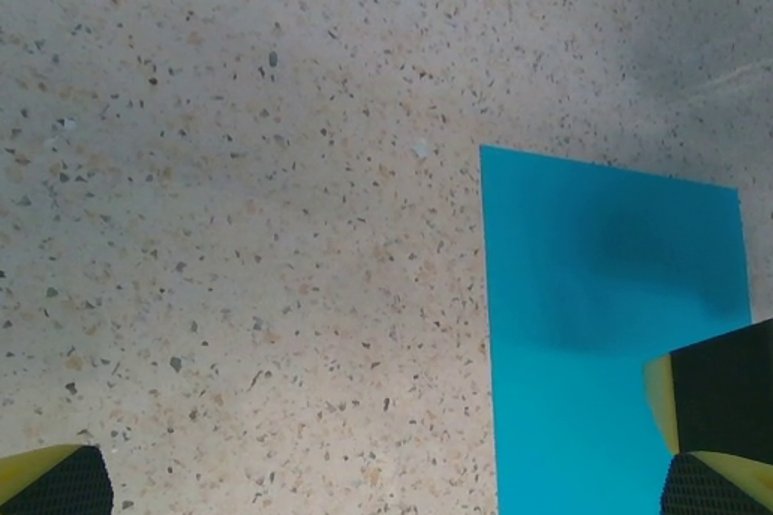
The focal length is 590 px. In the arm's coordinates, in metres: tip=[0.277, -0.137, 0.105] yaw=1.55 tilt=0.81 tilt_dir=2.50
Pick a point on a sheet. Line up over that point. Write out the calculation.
Sheet: at (602, 354)
Going straight down, the gripper lands at: (218, 420)
Error right in the image ≈ 0.171 m
Error up in the image ≈ 0.021 m
Image right, in the arm's axes = (cos(yaw), sin(yaw)) = (cos(1.55), sin(1.55)) = (0.021, 1.000)
Image up, in the arm's axes = (-sin(yaw), cos(yaw)) = (-1.000, 0.021)
Move = error right × image right + error up × image up = 0.171 × (0.021, 1.000) + 0.021 × (-1.000, 0.021) = (-0.017, 0.171) m
Target = tip + move = (0.277, -0.137) + (-0.017, 0.171) = (0.260, 0.034) m
Distance to move = √((-0.017)² + 0.171²) = 0.172 m
Lined up already (within 0.02 m)? 0.172 ≥ 0.02, so no
